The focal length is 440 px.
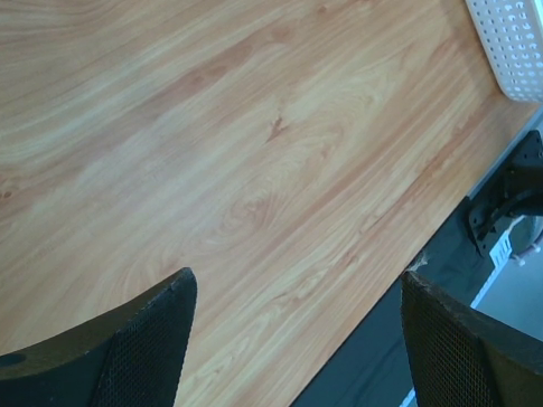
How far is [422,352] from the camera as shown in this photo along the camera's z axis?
0.388 ft

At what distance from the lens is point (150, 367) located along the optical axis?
10.6 centimetres

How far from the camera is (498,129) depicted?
1.767ft

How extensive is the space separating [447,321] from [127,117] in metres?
0.246

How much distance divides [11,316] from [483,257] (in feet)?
1.619

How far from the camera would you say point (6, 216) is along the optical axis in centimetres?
25.5

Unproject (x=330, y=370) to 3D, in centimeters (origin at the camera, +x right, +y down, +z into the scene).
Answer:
(5.5, 15.5, 39.5)

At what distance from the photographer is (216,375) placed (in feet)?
1.093

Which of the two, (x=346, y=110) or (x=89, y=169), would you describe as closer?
(x=89, y=169)

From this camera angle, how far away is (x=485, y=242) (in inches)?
20.37

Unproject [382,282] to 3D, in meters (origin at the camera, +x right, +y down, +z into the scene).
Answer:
(0.112, 0.080, 0.433)

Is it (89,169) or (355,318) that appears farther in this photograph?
(355,318)

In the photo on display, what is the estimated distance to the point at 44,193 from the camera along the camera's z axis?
265 millimetres

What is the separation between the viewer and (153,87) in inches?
11.73

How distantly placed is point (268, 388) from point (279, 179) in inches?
6.91

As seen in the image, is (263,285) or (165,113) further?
(263,285)

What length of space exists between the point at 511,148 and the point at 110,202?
1.652 ft

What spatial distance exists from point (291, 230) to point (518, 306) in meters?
0.414

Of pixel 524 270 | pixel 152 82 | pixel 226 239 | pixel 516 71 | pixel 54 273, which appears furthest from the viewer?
pixel 524 270

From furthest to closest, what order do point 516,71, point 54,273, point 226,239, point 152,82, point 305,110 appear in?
1. point 516,71
2. point 305,110
3. point 226,239
4. point 152,82
5. point 54,273

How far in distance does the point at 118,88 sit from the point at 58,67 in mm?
34

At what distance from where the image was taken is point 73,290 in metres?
0.276

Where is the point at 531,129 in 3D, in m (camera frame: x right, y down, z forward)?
(0.360, -0.103, 0.584)
